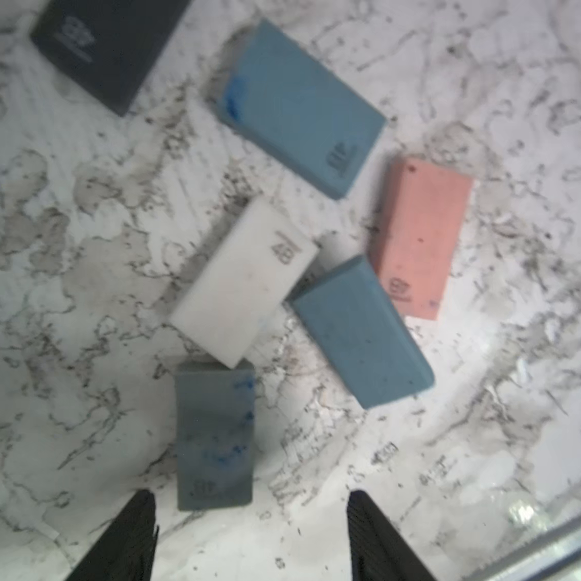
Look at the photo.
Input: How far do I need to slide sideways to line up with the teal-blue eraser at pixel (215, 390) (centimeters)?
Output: Roughly 0.9 centimetres left for the teal-blue eraser at pixel (215, 390).
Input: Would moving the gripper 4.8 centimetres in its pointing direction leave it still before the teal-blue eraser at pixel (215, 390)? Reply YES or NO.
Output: NO.
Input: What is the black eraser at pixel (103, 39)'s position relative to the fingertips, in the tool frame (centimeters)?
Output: Head 3.6 centimetres left, 10.7 centimetres up and 4.4 centimetres forward.
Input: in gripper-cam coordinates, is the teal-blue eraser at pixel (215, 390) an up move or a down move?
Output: Up, toward the teal-blue eraser at pixel (215, 390).
